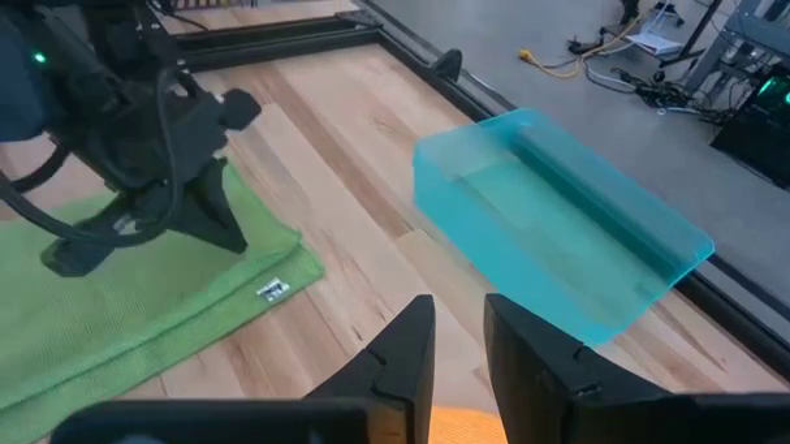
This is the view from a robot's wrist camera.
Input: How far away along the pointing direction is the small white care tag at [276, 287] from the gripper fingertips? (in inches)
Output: approximately 9.1in
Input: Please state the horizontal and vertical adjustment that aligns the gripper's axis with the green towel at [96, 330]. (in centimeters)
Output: left by 25.2cm / down by 12.1cm
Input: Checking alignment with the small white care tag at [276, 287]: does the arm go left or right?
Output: left
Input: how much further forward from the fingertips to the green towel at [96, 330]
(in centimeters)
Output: approximately 17.4cm
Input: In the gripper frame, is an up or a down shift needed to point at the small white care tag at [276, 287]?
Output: down
